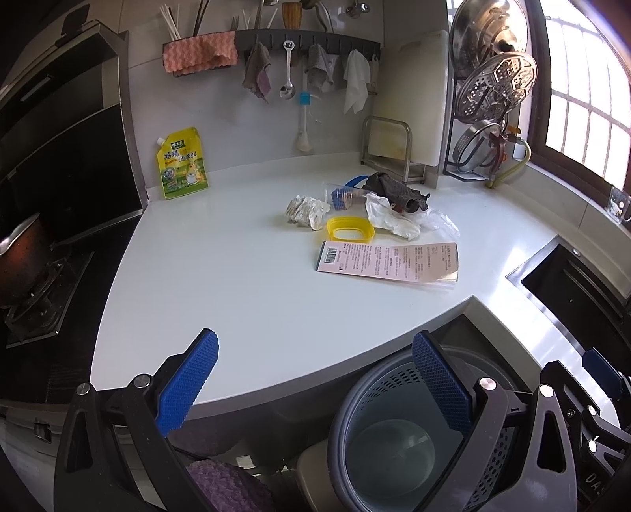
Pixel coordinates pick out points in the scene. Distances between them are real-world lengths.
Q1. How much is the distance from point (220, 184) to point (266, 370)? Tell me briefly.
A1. Somewhere around 56.0 cm.

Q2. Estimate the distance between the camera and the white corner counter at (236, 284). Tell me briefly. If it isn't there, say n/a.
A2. 29.4 cm or so.

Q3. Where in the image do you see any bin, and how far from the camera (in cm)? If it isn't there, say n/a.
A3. (387, 445), 37.2 cm

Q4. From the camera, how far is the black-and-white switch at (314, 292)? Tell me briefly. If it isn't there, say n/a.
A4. n/a

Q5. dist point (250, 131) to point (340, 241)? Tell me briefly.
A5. Roughly 45.8 cm in a straight line.

